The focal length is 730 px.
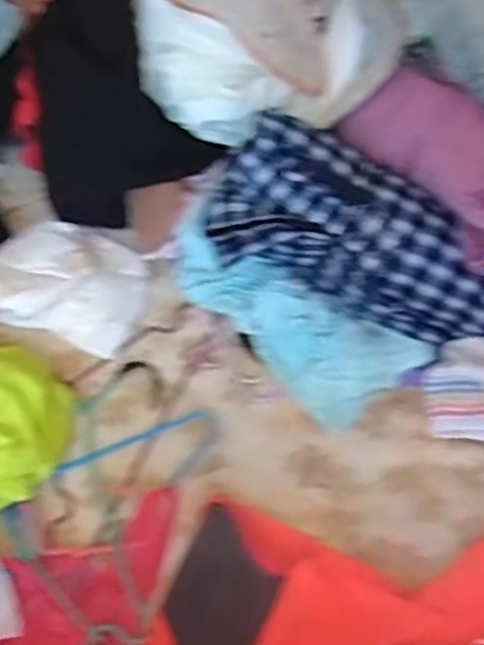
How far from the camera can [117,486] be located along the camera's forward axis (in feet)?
1.955

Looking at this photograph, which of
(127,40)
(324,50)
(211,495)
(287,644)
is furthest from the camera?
(324,50)

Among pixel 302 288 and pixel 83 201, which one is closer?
pixel 302 288

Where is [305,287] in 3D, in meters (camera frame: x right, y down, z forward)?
(0.054, -0.030, 0.632)

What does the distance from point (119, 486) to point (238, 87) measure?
0.367 metres

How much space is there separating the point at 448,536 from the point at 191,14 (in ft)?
1.643

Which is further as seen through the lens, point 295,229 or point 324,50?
point 324,50

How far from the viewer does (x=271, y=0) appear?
67.5 cm

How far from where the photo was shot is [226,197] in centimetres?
59.5

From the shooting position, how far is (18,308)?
65.2 centimetres

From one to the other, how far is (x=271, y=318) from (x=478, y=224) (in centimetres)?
18.1

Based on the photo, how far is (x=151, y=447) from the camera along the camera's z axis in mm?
614

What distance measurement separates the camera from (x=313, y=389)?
0.631 meters

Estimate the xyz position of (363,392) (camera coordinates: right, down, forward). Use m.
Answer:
(0.102, 0.060, 0.630)

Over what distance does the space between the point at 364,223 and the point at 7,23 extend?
372mm

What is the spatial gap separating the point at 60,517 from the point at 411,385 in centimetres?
31.7

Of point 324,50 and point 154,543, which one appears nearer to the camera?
point 154,543

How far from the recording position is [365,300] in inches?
24.14

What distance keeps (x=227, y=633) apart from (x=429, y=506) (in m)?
0.193

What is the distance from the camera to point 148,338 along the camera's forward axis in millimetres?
672

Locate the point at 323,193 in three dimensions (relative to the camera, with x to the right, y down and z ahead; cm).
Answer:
(6.3, -10.1, 57.4)

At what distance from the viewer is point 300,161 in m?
0.579

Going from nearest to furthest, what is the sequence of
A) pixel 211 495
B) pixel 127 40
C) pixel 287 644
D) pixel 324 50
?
1. pixel 287 644
2. pixel 211 495
3. pixel 127 40
4. pixel 324 50
